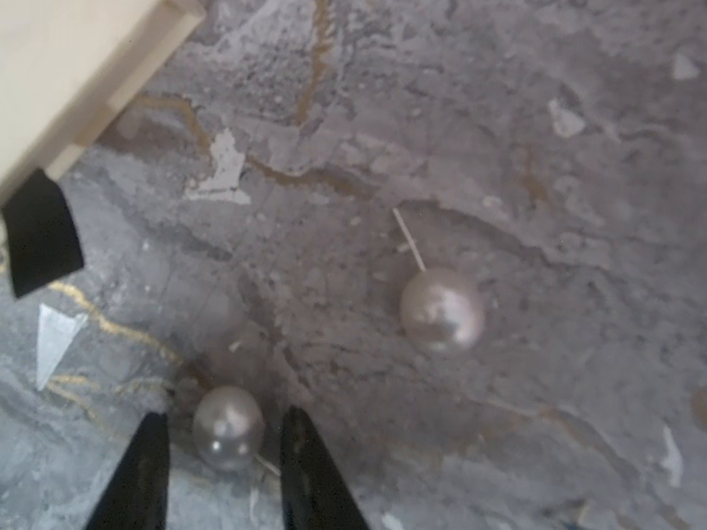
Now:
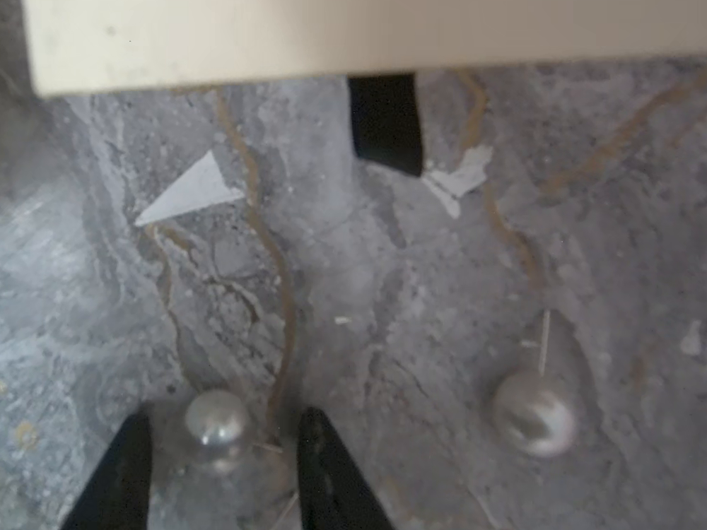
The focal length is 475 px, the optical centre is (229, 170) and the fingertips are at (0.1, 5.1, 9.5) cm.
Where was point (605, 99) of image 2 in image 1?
[280, 14]
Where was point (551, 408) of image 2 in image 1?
[442, 300]
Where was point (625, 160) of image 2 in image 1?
[344, 40]
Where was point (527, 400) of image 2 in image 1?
[419, 306]
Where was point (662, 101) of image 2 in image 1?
out of view
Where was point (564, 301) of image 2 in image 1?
[404, 188]
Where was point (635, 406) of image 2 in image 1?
[566, 217]
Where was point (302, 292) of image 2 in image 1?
[187, 348]
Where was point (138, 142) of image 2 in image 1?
out of view
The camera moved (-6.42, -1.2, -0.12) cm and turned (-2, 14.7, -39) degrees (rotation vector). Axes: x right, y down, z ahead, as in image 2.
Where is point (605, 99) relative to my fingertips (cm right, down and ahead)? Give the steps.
Match in image 1: (280, 14)
Lens distortion: small
Without the rotation = (280, 14) rotated by (2, -14.7, 39) degrees = (258, 27)
Shift in x = 258 − 605 = -347 px
Pixels from centre = 258 − 229 = 29 px
Depth = (focal length × move right − pixels from centre × move ahead) ÷ shift = (475 × (-6.42) − 29 × (-0.12)) ÷ (-347) = (-3049.5 − (-3.48)) ÷ (-347) = -3046.02 ÷ (-347) = 8.8 cm
Right of the camera = (x − centre x) × depth ÷ focal length = (605 − 229) × 8.8 ÷ 475 = 7.0 cm
Down from the camera = (y − centre y) × depth ÷ focal length = (99 − 170) × 8.8 ÷ 475 = -1.3 cm
Offset = (right, down, depth) − fingertips = (7.0, -1.3, 8.8) − (0.1, 5.1, 9.5) = (6.9, -6.4, -0.7) cm
Would the fingertips close on that exact spot? no
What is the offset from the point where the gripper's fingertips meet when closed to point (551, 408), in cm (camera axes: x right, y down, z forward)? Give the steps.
Match in image 1: (442, 300)
Lens distortion: small
Without the rotation = (442, 300) rotated by (2, -14.7, 39) degrees = (202, 337)
Shift in x = 202 − 551 = -349 px
Pixels from centre = 202 − 229 = -27 px
Depth = (focal length × move right − pixels from centre × move ahead) ÷ shift = (475 × (-6.42) − (-27) × (-0.12)) ÷ (-349) = (-3049.5 − 3.24) ÷ (-349) = -3052.74 ÷ (-349) = 8.7 cm
Right of the camera ≈ 6.0 cm
Down from the camera ≈ 4.1 cm
Offset = (right, down, depth) − fingertips = (6.0, 4.1, 8.7) − (0.1, 5.1, 9.5) = (5.9, -1.0, -0.8) cm
Would the fingertips close on that exact spot? no
